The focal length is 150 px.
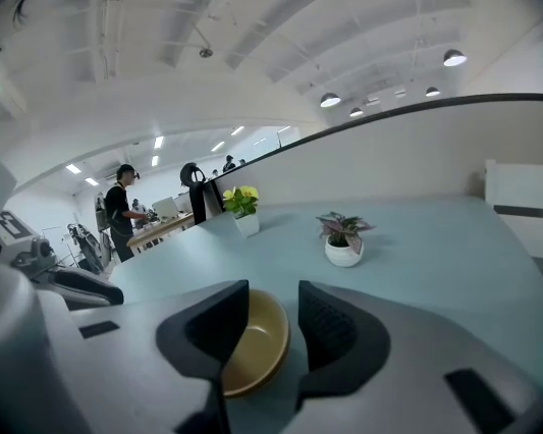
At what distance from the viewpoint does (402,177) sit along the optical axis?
0.36m

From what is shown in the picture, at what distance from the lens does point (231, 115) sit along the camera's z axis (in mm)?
3080

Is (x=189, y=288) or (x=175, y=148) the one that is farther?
(x=175, y=148)

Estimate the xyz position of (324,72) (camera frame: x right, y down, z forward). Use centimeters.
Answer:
(149.3, -402.8, 313.4)

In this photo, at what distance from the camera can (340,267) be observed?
239mm

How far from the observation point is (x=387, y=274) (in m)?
0.19

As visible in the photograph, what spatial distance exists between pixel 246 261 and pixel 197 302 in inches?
11.56

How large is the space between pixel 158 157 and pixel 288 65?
468.9cm

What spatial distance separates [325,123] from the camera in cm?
514.6

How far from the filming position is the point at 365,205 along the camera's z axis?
1.400 ft

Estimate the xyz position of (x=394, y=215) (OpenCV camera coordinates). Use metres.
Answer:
(0.302, 0.000, 0.316)

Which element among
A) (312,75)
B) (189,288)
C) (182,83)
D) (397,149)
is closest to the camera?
(189,288)

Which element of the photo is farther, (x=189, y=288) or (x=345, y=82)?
(x=345, y=82)

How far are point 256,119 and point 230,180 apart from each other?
3.39 metres

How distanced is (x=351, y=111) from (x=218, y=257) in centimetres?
640.3

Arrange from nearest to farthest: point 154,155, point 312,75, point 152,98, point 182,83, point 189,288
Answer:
point 189,288
point 152,98
point 182,83
point 312,75
point 154,155

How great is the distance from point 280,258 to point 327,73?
5.26 metres

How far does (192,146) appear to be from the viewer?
4.53 meters

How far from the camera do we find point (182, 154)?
447.3 centimetres

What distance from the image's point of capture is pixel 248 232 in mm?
477

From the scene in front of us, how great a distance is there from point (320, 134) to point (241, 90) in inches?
153.09

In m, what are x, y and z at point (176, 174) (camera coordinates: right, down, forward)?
(-3.191, -1.386, 4.562)

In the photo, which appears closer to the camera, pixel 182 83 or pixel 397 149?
pixel 397 149
